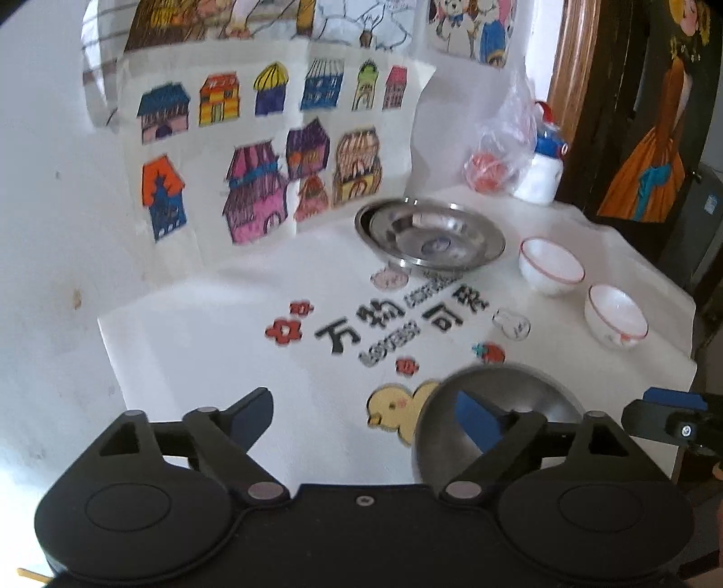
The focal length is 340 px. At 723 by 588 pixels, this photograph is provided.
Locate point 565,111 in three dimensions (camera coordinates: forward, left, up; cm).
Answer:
(50.4, -40.4, 40.4)

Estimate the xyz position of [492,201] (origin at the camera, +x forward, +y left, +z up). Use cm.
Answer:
(54.9, -22.7, 19.6)

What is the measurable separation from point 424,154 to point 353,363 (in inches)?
14.65

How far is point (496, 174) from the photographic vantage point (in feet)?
1.707

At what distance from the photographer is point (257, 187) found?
334mm

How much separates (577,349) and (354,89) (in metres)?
0.382

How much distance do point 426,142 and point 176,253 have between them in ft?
1.277

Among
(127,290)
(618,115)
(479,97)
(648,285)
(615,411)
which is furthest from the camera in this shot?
(618,115)

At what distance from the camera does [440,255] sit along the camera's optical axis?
381mm

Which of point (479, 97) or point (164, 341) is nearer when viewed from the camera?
point (164, 341)

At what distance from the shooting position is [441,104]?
444 mm

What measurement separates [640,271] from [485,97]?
41.7 cm

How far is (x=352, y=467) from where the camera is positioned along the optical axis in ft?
0.678

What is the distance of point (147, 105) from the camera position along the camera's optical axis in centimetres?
20.0

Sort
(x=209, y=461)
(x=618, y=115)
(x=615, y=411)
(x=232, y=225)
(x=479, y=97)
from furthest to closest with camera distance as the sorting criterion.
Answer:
(x=618, y=115), (x=479, y=97), (x=232, y=225), (x=615, y=411), (x=209, y=461)

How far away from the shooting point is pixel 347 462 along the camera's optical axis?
209mm

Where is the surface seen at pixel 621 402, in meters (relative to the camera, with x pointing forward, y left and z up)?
(0.253, -0.252, -0.089)

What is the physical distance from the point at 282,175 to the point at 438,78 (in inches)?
11.22

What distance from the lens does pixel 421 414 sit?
0.595ft

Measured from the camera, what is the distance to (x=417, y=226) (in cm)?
41.7

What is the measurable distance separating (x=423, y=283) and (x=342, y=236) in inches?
4.79

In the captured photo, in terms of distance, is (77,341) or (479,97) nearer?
(77,341)

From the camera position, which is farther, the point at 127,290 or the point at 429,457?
the point at 127,290
